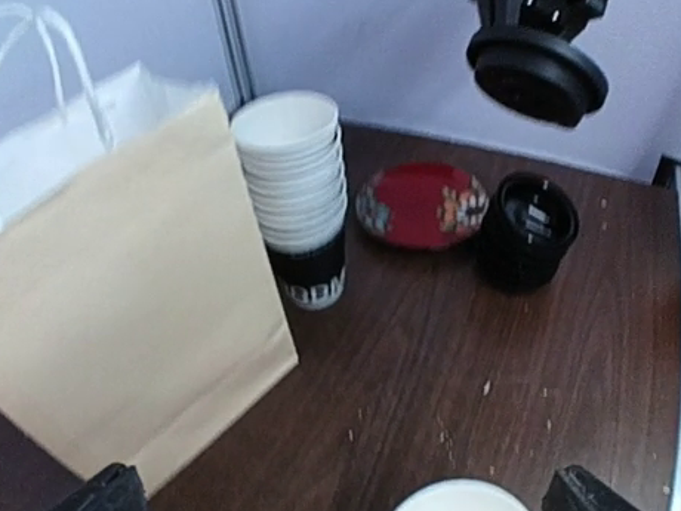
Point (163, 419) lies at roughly 34.6 centimeters from the camera.
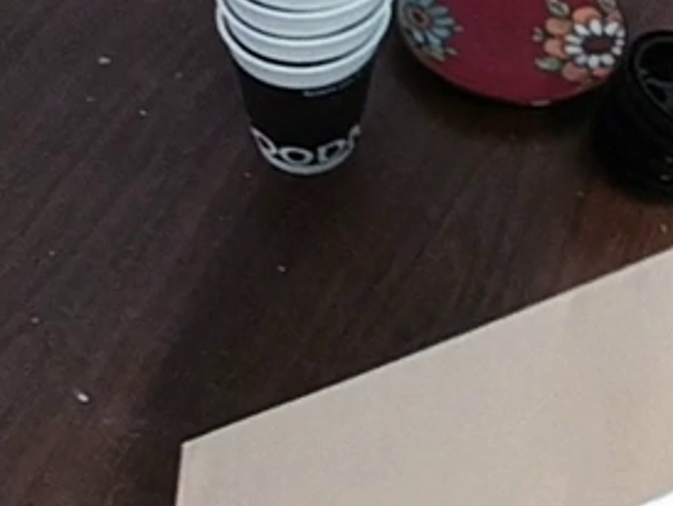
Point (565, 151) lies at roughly 49.8 centimeters from the camera.
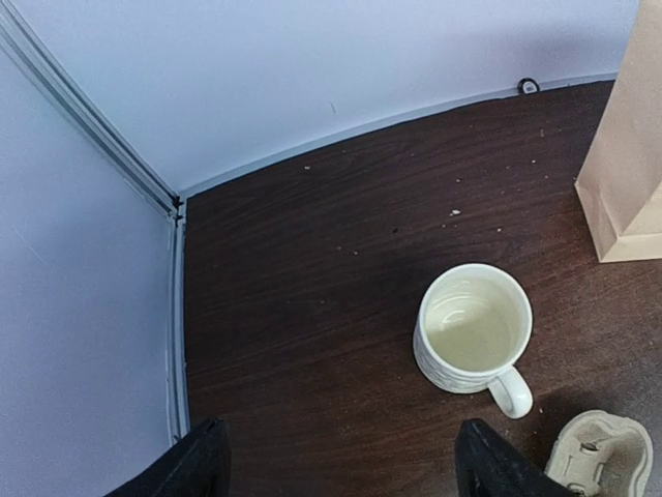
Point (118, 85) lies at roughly 35.7 centimeters from the camera.
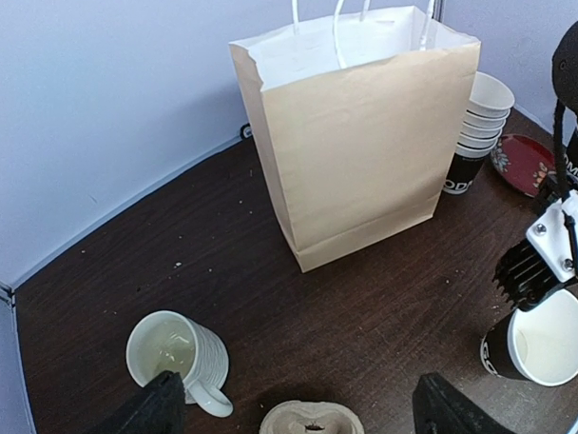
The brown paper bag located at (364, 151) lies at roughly 28.1 centimeters from the camera.
